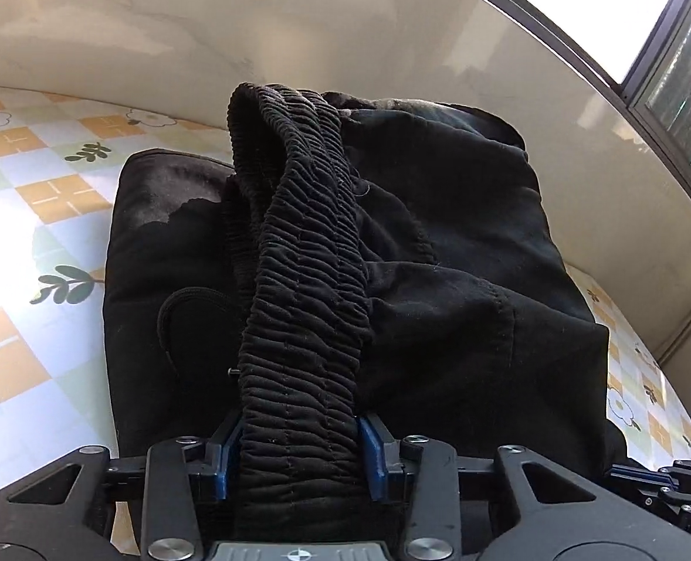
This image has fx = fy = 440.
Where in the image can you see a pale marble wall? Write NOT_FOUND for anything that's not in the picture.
(250, 7)
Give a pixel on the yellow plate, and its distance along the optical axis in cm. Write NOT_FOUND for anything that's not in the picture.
NOT_FOUND
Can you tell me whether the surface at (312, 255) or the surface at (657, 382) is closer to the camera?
the surface at (312, 255)
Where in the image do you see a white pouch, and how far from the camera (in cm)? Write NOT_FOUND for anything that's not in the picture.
NOT_FOUND
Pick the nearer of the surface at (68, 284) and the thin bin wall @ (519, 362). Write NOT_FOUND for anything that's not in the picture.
NOT_FOUND
